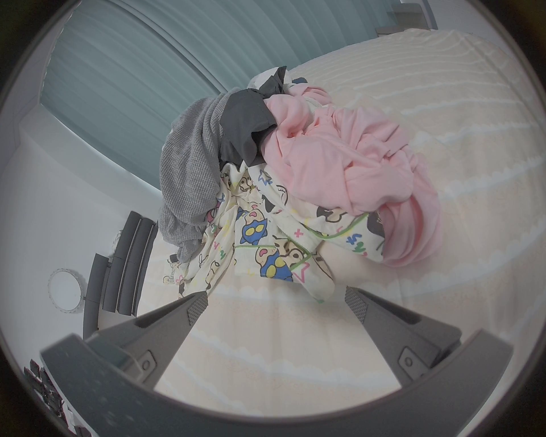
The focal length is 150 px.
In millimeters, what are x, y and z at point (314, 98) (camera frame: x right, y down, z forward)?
(66, -192, 191)

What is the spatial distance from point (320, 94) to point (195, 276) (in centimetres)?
36.9

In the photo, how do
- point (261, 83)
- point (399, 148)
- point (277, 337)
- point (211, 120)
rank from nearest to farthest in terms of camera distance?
point (399, 148) < point (277, 337) < point (211, 120) < point (261, 83)

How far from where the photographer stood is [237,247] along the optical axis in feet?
0.62

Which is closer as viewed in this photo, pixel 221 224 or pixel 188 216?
pixel 188 216

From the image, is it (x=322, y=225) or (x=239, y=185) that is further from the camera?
(x=239, y=185)

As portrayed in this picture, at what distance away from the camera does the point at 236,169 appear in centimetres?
21.0

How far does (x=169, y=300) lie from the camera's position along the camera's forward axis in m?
0.26

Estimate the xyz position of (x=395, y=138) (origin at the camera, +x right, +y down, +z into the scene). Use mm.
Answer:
(118, -77, 104)

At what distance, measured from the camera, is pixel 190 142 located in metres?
0.18

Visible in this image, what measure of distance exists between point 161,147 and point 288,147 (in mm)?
1812

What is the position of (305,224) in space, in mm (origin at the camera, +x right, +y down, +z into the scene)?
(27, 5, 121)

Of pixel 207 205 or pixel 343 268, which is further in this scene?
pixel 207 205

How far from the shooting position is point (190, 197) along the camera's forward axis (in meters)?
0.18

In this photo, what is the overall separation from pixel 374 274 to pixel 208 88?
56.72 inches

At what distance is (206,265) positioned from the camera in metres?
0.21

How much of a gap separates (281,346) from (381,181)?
0.16 m

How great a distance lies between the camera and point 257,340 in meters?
0.13

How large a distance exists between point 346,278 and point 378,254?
0.04m

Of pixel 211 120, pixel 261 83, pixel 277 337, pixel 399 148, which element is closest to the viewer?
pixel 399 148

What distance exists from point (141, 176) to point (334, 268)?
7.806ft

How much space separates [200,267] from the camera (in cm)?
21.7

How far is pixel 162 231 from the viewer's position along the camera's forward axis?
0.664ft
